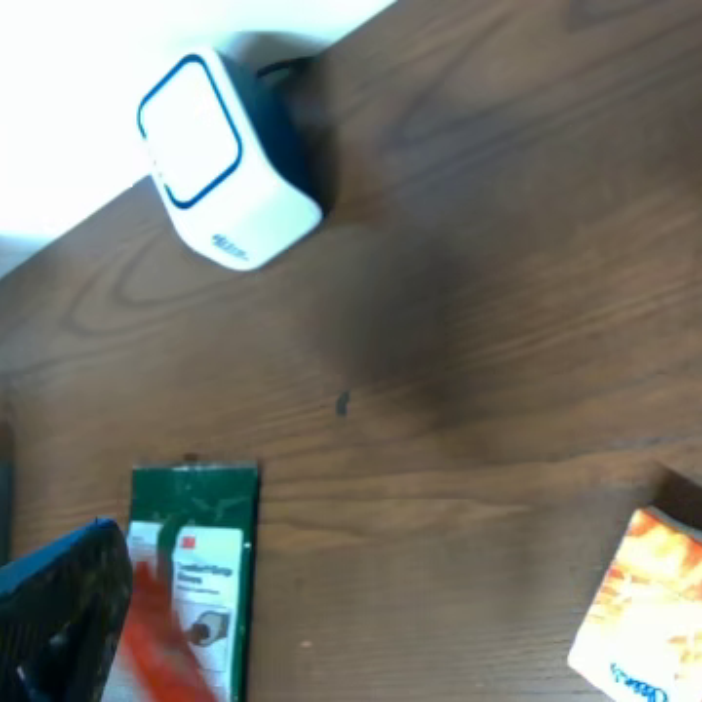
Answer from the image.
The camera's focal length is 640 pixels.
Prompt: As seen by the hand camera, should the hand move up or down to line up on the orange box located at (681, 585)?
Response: Down.

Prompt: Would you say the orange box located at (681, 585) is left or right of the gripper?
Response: Right.

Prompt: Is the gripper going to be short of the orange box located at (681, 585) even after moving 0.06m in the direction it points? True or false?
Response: True.

